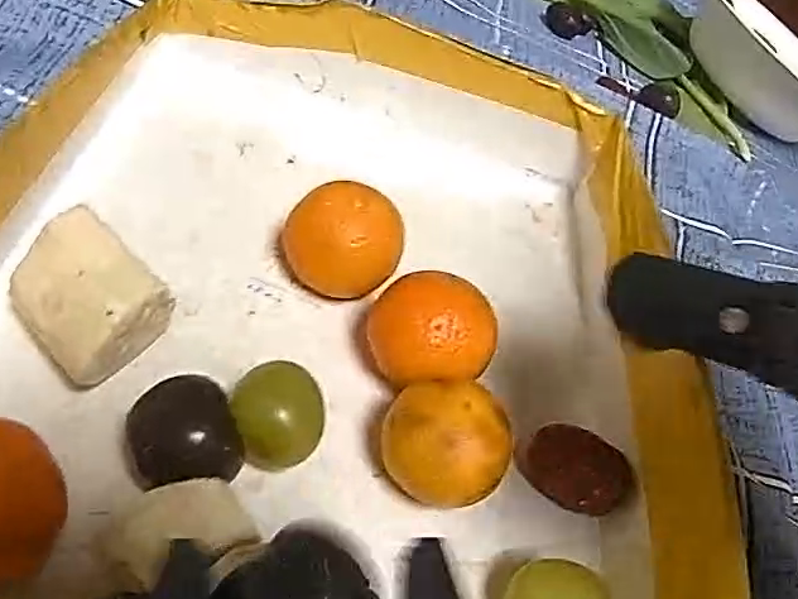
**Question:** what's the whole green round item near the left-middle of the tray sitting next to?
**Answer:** It's right next to a dark, shiny round item inside the tray.

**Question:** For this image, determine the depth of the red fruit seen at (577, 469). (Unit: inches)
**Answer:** 7.7 in

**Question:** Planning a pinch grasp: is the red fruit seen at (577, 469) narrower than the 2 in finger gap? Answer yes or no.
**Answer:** yes

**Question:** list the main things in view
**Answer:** Tray, orange fruits, green and dark round items, pale chunks, dark red oval item, black handle-like part, leaves, white container, blue cloth, gripper tips

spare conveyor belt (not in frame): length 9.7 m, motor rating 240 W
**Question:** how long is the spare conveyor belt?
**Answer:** 9.7 m

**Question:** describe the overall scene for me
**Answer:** A white tray edged with shiny yellow-gold tape sits on a blue patterned cloth, holding fruit-like items and pale chunks. The gripper tips show at the bottom, and a black handle-like part comes in from the right. Some green leaves and part of a white container are in the top right corner.

